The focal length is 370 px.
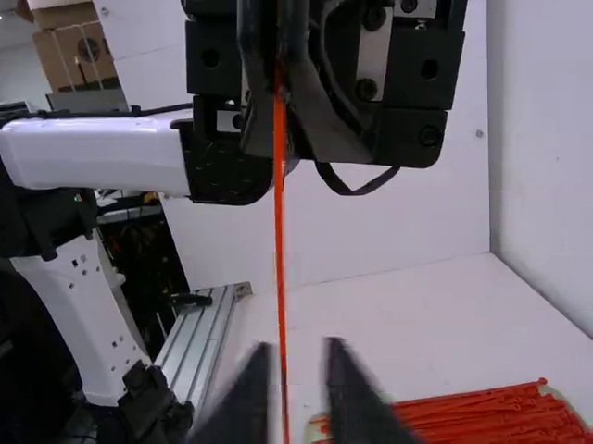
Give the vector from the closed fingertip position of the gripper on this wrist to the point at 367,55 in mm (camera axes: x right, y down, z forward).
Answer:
(22, -89, 21)

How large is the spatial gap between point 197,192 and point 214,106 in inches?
4.14

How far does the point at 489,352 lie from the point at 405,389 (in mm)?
167

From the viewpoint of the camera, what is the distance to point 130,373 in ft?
1.392

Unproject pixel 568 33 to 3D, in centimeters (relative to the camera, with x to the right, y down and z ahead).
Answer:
(42.7, -30.4, 56.9)

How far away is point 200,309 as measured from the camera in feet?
2.827

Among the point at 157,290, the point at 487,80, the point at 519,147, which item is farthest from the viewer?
the point at 157,290

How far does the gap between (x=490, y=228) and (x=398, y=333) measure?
395 mm

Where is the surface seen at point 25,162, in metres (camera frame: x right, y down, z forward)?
(-0.224, -0.053, 0.296)

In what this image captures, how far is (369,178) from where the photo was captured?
84.3cm

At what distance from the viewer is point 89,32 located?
2.199m

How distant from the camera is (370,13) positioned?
111mm

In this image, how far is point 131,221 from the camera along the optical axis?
1796 mm

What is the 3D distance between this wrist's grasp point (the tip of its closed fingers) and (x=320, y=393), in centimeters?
57.5

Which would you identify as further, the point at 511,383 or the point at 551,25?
the point at 551,25

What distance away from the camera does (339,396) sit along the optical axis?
6.4cm

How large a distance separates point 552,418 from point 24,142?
68.1 cm

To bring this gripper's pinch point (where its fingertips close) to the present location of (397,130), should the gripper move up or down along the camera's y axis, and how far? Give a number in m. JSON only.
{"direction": "up", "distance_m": 0.068}

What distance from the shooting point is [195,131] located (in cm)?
15.0

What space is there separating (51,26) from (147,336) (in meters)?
2.015

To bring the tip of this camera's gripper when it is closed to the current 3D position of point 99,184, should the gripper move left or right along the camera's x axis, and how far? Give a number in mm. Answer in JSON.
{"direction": "left", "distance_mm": 157}

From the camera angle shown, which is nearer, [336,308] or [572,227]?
[572,227]

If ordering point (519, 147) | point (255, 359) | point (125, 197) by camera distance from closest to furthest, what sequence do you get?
point (255, 359)
point (519, 147)
point (125, 197)

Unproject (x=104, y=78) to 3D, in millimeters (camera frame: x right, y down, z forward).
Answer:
(-1220, -936, 2269)

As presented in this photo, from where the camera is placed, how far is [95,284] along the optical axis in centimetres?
39.0

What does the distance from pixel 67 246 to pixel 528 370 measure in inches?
26.32

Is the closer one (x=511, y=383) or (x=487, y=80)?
(x=511, y=383)
